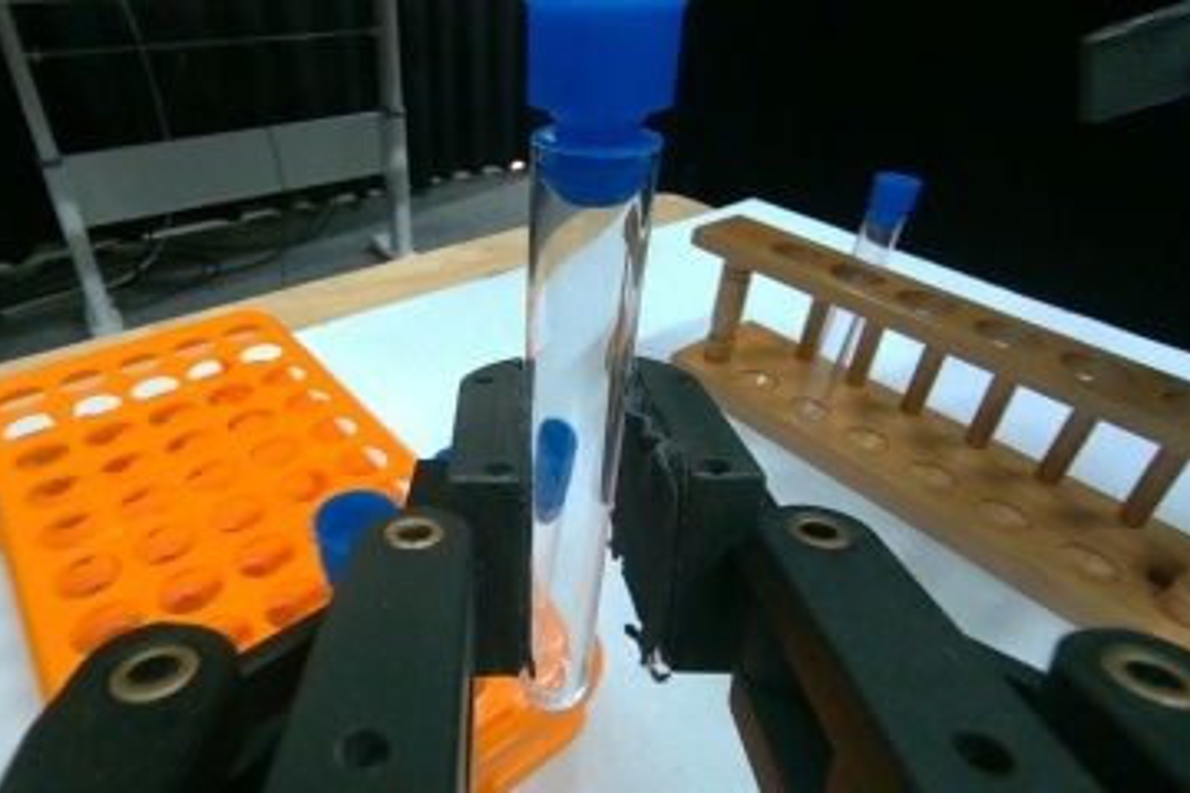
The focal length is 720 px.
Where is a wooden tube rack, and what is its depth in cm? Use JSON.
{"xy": [1072, 543], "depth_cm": 27.3}
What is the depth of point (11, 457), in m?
0.249
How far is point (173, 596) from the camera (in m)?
0.205
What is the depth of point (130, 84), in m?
1.699
